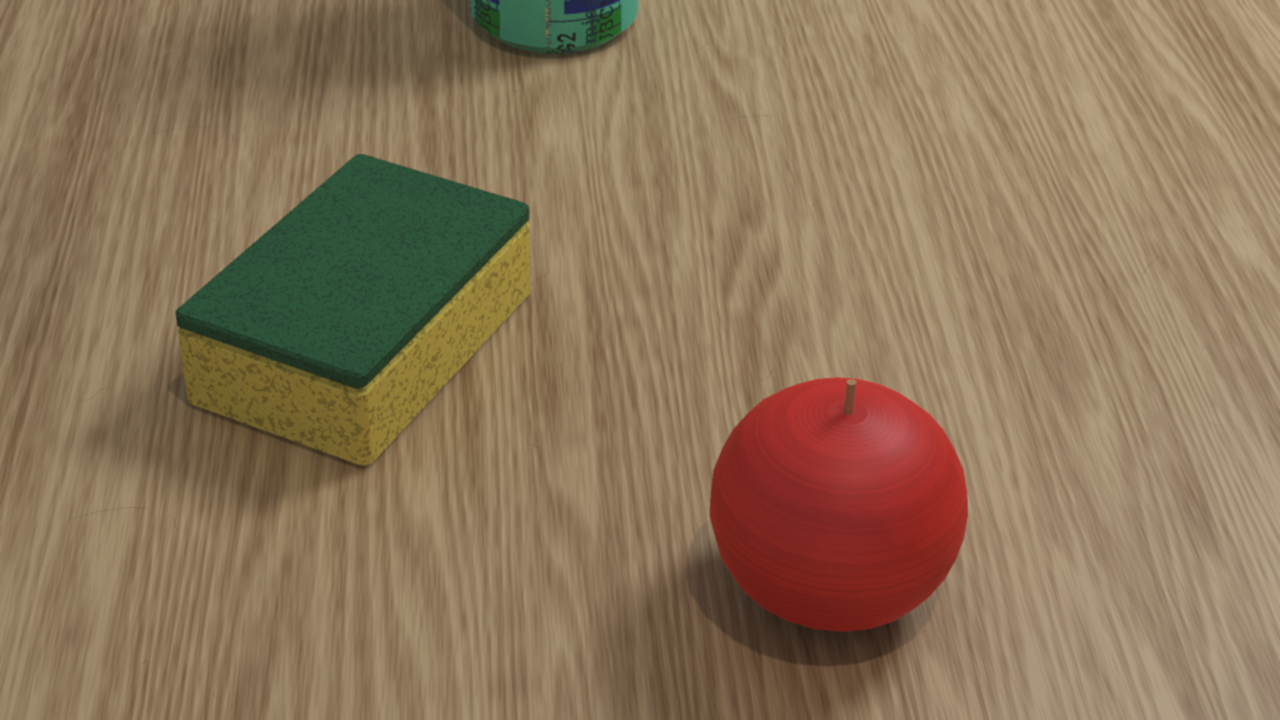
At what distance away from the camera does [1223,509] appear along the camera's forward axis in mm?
615

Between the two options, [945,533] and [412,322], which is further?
[412,322]

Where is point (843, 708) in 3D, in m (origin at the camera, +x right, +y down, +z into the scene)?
(0.054, 0.093, 0.548)

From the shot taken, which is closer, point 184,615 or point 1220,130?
point 184,615

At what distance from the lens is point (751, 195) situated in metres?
0.74

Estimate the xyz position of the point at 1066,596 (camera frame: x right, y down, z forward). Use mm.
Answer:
(122, 67, 584)

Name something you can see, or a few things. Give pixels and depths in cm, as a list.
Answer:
- sponge (356, 307): 62.3 cm

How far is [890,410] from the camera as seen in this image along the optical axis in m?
0.55

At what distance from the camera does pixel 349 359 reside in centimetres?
60.3

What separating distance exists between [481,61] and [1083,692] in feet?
1.25

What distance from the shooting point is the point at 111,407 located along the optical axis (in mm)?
640

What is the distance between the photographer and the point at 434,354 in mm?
636

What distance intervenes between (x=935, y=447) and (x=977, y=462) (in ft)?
0.29

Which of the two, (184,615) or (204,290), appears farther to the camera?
(204,290)

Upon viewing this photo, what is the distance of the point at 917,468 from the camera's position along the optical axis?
53.6 cm

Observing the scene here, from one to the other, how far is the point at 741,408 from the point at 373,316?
0.12 metres

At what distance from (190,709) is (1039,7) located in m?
0.49

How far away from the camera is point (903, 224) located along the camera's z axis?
73.1 centimetres
